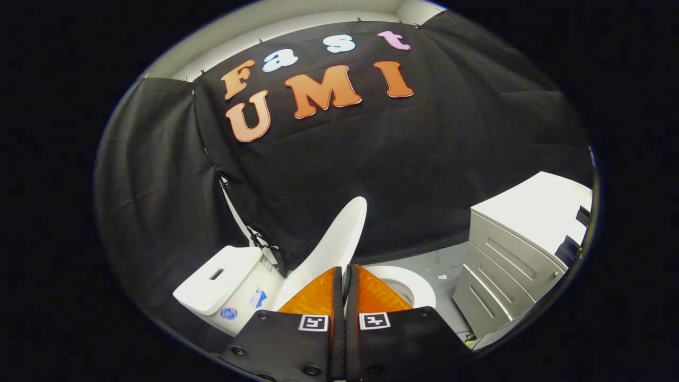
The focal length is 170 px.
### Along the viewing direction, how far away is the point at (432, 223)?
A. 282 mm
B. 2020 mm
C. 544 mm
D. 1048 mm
D.

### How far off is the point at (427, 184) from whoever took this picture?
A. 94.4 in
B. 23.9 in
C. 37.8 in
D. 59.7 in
C.

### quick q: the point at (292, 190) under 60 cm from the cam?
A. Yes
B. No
B.

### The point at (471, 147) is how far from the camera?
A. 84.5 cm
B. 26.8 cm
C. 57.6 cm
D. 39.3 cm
A.

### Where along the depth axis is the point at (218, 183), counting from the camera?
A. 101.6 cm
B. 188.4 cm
A.

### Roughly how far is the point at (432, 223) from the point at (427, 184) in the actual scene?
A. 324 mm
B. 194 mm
A.

